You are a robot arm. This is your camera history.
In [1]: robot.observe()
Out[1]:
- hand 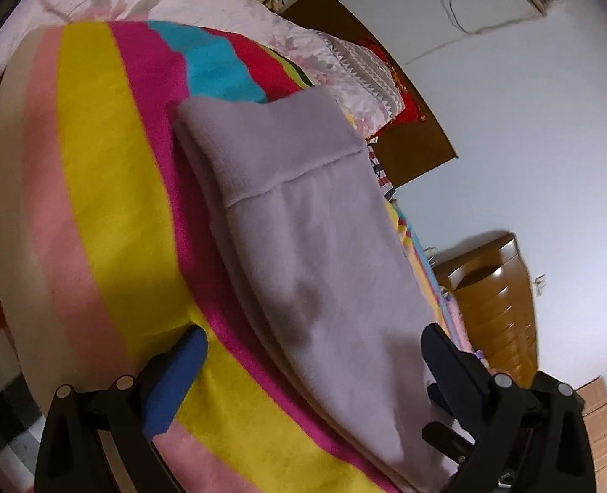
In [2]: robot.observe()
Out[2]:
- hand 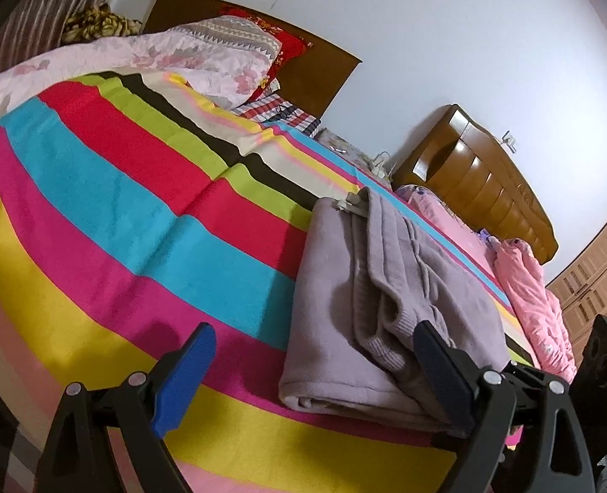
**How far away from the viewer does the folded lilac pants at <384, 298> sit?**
165 mm

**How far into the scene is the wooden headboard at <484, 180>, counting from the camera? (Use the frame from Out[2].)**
1346 mm

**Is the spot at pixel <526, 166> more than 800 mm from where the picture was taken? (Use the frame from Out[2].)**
yep

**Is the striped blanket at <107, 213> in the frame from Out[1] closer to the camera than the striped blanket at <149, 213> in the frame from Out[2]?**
yep

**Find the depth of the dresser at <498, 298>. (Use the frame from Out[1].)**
1329 mm

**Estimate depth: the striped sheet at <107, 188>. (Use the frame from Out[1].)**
88 mm

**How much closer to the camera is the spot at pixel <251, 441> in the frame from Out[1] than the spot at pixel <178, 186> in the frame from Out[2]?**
112 mm

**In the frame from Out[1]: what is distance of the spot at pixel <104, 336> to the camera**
74 mm

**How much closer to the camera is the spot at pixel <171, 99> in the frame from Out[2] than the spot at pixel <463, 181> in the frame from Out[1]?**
1011 mm

